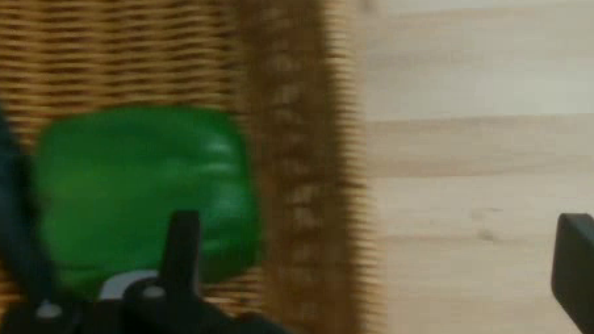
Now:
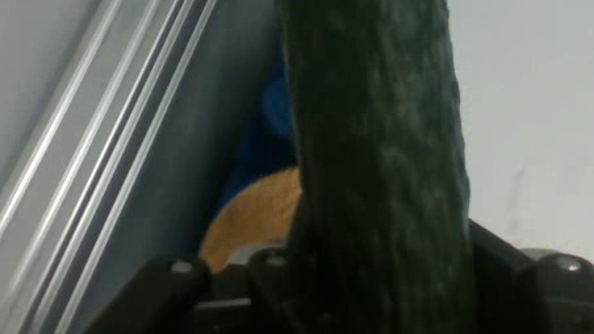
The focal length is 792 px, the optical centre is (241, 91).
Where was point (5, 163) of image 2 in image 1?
out of view
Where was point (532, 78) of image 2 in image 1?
out of view
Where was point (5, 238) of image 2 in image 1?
out of view
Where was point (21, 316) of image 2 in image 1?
out of view
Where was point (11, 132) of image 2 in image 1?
out of view
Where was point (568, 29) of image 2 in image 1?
out of view
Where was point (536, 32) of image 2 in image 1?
out of view
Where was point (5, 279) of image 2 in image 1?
out of view
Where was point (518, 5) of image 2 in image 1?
out of view
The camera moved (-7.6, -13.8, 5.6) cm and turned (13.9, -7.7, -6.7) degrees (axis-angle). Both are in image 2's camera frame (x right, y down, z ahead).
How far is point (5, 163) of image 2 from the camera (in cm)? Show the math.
In image 1: out of view, so can't triangulate
Depth by eye ≈ 47.5 cm
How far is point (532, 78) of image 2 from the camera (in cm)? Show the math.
In image 1: out of view, so can't triangulate
Depth by eye ≈ 42.8 cm
